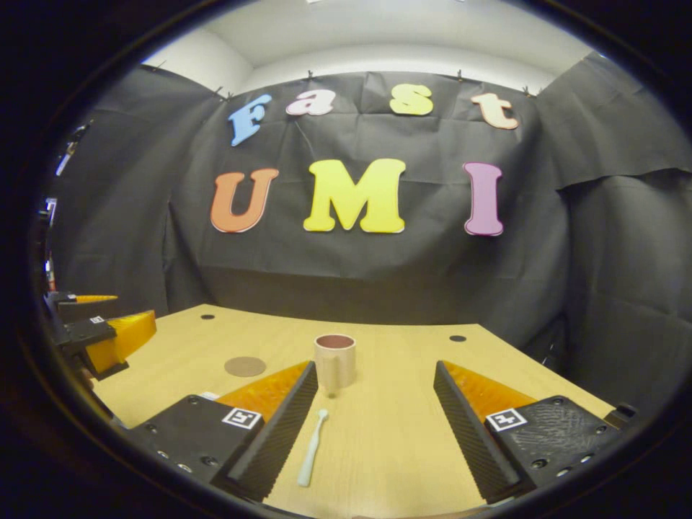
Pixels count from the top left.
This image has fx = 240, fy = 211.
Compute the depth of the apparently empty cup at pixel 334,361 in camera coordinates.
355 millimetres
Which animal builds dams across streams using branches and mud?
The beaver
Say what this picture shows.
A wide-angle view shows a gripper open over a wooden table with a cup and a toothbrush, with colourful letters on a black backdrop behind.
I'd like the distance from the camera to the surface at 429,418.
272 millimetres
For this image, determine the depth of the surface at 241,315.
800 millimetres
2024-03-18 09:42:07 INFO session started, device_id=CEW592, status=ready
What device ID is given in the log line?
CEW592
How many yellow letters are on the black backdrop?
There are two yellow letters on the backdrop.
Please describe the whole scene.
A light wooden table stands in front of black cloth hung with large colourful letters. A pinkish cup and a pale toothbrush are on the table, between the two black and orange jaws of a gripper. Another orange and black gripper can be seen at the left.
